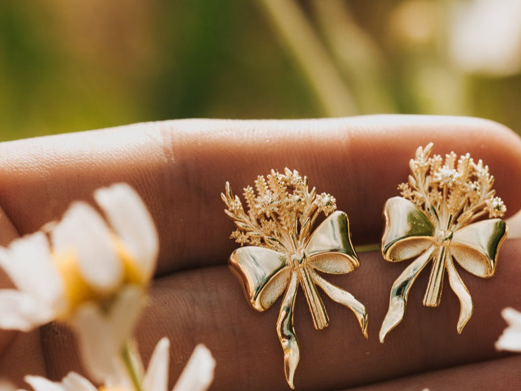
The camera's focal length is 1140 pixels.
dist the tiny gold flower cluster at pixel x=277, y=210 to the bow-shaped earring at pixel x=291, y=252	0.7 cm
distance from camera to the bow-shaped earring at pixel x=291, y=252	16.6 cm
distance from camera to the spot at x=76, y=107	24.3 cm
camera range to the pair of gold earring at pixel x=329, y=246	16.4 cm
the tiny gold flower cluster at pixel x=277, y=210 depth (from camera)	16.4 cm
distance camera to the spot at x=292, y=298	16.4 cm
